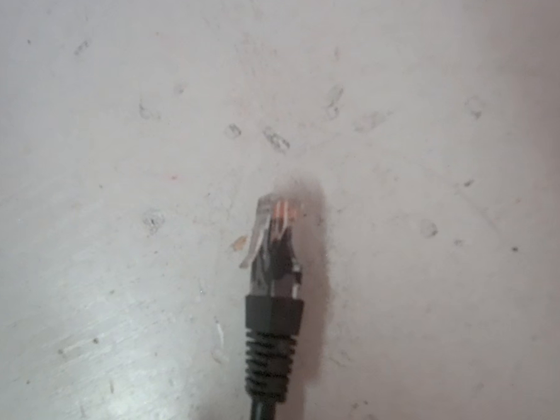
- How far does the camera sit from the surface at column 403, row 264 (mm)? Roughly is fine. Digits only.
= 105
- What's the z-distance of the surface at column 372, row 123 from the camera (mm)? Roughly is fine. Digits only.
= 111
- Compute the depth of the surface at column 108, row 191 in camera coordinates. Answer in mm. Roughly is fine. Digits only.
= 115
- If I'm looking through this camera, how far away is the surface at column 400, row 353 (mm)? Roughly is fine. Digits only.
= 102
